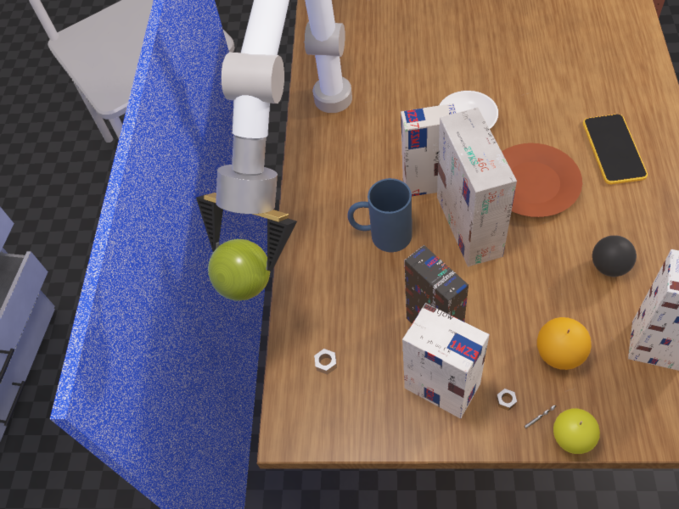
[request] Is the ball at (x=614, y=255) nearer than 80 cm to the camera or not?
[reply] No
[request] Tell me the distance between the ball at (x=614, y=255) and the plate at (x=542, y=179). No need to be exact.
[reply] 22 cm
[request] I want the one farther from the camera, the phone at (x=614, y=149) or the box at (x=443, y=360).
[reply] The phone
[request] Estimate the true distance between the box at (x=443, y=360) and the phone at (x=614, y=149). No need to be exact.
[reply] 61 cm
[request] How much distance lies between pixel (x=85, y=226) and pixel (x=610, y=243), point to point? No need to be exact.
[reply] 176 cm
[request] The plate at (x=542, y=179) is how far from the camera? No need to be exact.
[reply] 130 cm
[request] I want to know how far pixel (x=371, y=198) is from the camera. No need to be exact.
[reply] 120 cm
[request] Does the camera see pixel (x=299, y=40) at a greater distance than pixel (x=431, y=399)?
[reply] Yes
